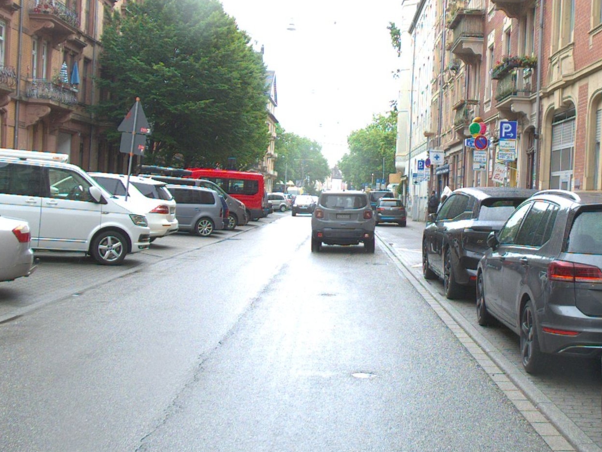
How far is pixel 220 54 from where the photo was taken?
41634mm

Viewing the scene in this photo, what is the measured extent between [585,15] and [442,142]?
26629 mm

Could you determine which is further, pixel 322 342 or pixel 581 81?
pixel 581 81

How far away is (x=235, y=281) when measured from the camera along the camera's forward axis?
549 inches

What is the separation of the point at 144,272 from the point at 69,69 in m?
29.0

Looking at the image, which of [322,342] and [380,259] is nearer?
[322,342]

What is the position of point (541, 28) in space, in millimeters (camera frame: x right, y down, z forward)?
(6999, -5500, 22355)

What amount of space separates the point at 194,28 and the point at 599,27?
26.2 metres

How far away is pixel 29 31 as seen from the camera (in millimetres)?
35598

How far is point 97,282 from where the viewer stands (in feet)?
44.1

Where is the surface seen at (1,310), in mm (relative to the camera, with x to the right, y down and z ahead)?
(-3840, 1026, 10459)

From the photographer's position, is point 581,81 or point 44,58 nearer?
point 581,81

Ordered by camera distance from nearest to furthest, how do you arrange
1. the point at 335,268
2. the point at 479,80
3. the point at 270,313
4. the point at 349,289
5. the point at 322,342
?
the point at 322,342, the point at 270,313, the point at 349,289, the point at 335,268, the point at 479,80

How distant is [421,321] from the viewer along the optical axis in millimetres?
9905

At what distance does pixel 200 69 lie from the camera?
132ft

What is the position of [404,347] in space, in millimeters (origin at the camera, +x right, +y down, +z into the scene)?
(1075, 1196, 8139)

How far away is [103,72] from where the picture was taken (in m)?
47.2

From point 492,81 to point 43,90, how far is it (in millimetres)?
19736

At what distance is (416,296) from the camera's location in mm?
12129

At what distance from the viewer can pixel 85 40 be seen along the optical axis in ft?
142

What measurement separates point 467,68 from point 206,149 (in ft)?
53.0

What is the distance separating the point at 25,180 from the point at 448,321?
9.36 meters

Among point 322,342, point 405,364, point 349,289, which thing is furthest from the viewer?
point 349,289
